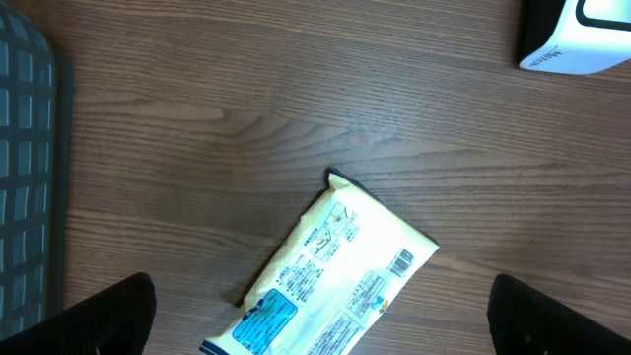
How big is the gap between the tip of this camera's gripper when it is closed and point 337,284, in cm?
23.1

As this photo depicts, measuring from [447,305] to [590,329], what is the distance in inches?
12.90

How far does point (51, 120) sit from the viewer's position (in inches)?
10.95

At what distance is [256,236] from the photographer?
1.119ft

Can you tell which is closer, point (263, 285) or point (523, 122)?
point (263, 285)

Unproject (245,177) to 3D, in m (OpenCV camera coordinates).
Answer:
(-0.075, -0.001, 0.336)

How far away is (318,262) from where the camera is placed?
32.3 centimetres

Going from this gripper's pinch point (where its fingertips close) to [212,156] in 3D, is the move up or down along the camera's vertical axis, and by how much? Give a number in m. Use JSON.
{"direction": "up", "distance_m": 0.057}

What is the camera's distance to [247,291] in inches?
13.58

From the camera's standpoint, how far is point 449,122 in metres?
0.343

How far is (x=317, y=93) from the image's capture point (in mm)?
334

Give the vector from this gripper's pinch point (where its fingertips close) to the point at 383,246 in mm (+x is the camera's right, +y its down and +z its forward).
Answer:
(66, 32, 218)

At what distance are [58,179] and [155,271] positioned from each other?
0.424 feet

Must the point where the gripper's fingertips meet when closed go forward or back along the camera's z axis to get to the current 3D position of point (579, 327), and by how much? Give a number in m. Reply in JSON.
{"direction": "back", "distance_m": 0.031}

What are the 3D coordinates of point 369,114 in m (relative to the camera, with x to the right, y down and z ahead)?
(0.055, -0.067, 0.338)

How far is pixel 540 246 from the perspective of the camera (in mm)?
359

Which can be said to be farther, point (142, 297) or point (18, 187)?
point (18, 187)

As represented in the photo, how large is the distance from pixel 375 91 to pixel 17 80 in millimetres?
302

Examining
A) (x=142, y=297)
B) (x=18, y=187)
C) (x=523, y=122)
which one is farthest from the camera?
(x=523, y=122)

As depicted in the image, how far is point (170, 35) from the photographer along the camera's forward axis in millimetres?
322

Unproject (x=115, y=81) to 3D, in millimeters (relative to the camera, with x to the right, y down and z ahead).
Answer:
(-204, -99, 322)

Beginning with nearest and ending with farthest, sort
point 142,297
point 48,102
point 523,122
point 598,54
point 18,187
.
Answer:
point 142,297 < point 18,187 < point 48,102 < point 598,54 < point 523,122

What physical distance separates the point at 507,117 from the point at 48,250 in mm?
475

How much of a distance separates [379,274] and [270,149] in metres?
0.166

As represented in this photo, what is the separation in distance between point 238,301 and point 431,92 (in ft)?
1.002

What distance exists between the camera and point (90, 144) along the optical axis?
32.5 cm

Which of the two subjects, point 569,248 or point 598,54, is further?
point 569,248
